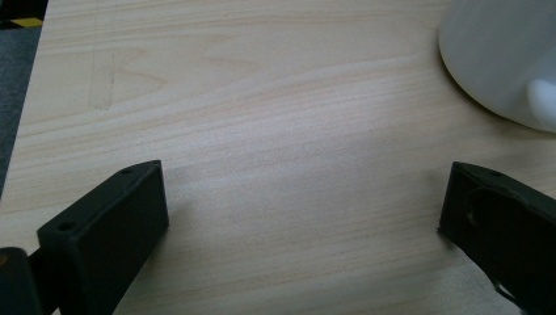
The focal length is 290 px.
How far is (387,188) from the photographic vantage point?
0.332 feet

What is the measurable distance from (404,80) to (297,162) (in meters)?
0.062

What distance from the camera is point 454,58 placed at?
116 millimetres

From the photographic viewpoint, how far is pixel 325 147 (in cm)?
10.9

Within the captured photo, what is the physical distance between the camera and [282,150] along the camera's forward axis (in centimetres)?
10.8

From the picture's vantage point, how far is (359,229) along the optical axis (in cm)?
9.5

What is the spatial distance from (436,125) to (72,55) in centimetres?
16.3

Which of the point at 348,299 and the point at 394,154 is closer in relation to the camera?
the point at 348,299

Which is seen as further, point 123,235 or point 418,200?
point 418,200

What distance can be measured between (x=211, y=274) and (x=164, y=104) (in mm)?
71

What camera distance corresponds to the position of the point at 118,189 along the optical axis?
0.069 metres

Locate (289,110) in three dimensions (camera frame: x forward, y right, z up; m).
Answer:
(0.116, 0.004, 0.019)

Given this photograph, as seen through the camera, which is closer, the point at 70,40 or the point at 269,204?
the point at 269,204

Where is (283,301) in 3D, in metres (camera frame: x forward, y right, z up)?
(0.085, 0.002, -0.043)

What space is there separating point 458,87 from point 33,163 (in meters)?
0.173

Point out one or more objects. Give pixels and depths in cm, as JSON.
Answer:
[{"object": "mug", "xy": [502, 59], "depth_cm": 9.8}]

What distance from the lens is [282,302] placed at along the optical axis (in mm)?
85

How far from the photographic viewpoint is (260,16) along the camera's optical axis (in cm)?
14.2
